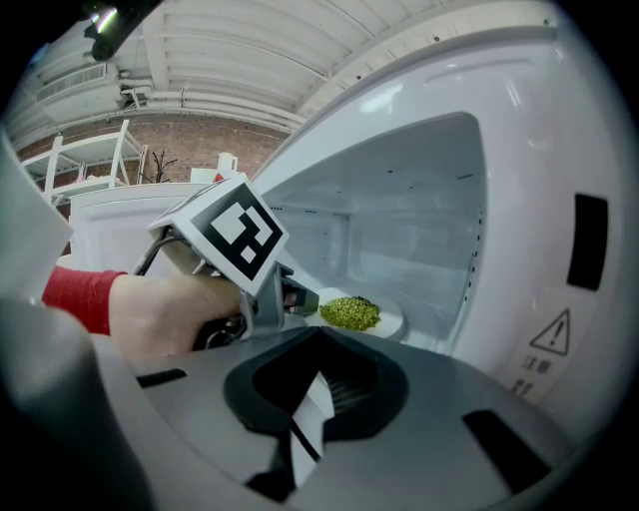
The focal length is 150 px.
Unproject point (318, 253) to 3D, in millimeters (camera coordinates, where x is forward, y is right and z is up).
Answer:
(337, 0, 0)

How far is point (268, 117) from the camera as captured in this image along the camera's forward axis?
4.876 feet

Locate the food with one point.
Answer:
(350, 312)

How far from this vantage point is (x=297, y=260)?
0.31 m

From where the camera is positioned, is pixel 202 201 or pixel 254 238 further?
pixel 254 238

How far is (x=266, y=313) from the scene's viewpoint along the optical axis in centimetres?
9.8

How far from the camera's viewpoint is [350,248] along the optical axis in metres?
0.37

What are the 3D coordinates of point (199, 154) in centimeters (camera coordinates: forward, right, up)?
(133.2, -143.0, 119.3)

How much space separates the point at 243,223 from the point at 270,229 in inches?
0.94

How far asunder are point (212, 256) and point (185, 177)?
83.73 inches

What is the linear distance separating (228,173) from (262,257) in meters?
1.49

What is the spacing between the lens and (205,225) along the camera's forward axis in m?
0.07

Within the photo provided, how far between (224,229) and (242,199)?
29 mm

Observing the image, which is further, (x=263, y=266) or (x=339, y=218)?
(x=339, y=218)

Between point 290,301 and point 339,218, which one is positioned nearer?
point 290,301

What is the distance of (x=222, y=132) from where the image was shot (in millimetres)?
1415

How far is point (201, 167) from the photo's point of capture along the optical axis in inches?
54.68

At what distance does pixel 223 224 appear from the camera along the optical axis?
3.31 inches
